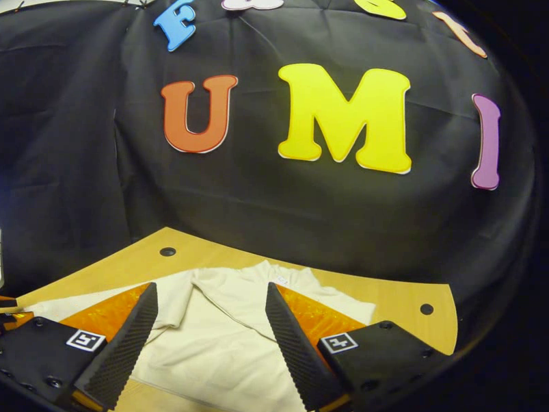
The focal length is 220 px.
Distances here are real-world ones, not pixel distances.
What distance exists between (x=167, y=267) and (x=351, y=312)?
1.791 ft

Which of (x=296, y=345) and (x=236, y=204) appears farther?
(x=236, y=204)

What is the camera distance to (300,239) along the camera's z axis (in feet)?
2.207

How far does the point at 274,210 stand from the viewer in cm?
67.3

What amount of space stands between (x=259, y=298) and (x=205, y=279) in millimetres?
159

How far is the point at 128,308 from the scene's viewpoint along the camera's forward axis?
9.1 centimetres

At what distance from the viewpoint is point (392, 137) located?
0.496 metres

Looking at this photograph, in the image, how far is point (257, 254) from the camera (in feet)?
2.426

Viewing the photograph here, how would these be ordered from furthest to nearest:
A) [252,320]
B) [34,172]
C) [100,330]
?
[34,172], [252,320], [100,330]

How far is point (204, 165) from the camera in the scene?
2.304 feet

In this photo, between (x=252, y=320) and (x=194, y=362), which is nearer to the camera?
(x=194, y=362)

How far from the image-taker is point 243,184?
0.677m

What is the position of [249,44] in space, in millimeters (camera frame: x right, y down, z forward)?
(-30, -570, 515)

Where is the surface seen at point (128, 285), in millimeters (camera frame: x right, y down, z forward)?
(-380, 260, 466)

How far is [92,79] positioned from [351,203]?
1.124 m

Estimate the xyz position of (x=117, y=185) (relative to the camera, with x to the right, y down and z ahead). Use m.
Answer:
(-0.701, -0.102, 0.803)

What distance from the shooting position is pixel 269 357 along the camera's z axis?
33.4 centimetres

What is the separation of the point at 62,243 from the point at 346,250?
1183mm

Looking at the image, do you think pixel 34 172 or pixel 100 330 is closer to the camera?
pixel 100 330

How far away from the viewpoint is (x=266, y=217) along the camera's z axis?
690 millimetres

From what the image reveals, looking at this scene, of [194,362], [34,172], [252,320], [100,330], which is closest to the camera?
[100,330]

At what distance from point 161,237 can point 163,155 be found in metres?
0.375

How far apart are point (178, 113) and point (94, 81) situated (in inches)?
18.45
